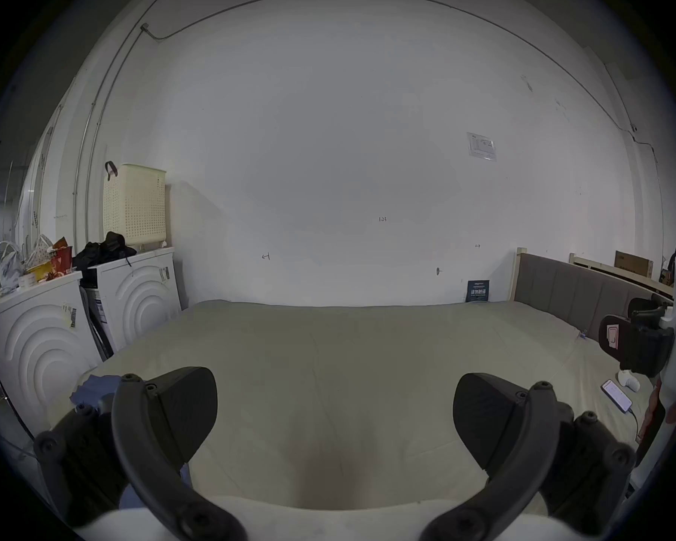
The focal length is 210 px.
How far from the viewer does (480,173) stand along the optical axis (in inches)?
39.91

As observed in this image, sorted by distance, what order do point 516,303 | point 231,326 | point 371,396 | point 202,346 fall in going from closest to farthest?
point 371,396 → point 202,346 → point 231,326 → point 516,303

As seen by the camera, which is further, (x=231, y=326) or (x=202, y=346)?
(x=231, y=326)

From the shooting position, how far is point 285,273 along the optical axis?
1149mm

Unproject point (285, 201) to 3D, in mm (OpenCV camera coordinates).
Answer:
(-280, -368, 1078)

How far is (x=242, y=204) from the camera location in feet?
3.549

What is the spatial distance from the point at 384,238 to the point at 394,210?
16.2 cm

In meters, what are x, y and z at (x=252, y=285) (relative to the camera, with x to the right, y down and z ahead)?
(-0.497, 0.085, 1.165)

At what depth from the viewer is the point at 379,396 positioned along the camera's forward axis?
0.467 m

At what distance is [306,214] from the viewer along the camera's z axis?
1089 mm

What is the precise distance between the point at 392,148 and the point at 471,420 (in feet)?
3.999

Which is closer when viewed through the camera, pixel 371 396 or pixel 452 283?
pixel 371 396

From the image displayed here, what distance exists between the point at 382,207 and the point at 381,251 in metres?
0.238

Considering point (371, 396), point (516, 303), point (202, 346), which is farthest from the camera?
point (516, 303)

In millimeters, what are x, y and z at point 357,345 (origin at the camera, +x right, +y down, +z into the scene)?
(70, 266, 720)

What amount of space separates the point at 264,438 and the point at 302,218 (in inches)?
38.79

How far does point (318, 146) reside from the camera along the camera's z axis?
1017 millimetres

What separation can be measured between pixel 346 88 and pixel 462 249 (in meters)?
1.163

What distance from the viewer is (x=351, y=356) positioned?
2.137 ft

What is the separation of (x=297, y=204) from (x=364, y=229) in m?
0.375

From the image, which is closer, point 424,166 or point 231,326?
point 231,326

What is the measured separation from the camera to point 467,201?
1052 mm

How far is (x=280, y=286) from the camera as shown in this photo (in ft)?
3.815
